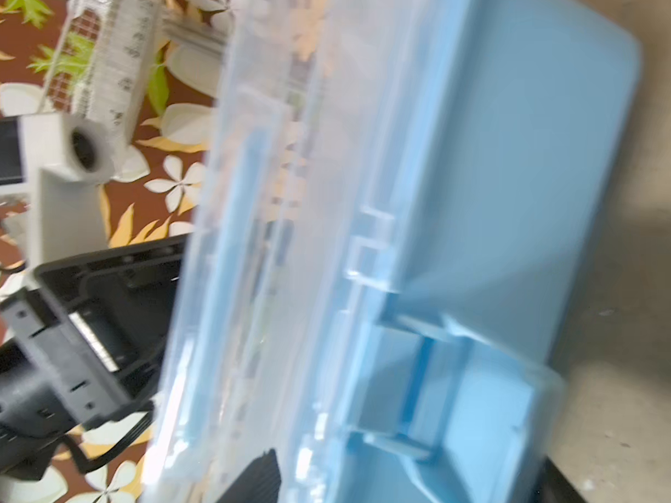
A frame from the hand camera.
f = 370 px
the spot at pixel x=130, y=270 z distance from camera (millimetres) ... 183
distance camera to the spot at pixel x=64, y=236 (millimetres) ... 213
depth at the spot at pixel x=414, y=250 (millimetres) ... 96
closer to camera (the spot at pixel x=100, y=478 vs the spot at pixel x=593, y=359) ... spot at pixel x=593, y=359
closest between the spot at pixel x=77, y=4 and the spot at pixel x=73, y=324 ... spot at pixel x=73, y=324
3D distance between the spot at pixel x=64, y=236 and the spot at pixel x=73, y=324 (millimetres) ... 64
